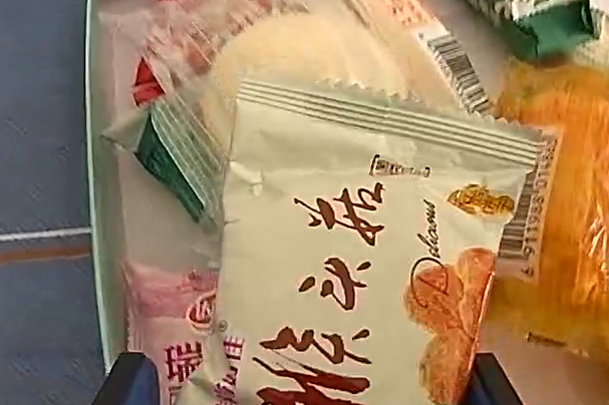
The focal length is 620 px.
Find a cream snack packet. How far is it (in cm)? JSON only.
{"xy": [367, 210], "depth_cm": 11.6}
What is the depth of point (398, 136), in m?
0.124
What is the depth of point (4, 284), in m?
0.195
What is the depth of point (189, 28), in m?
0.168
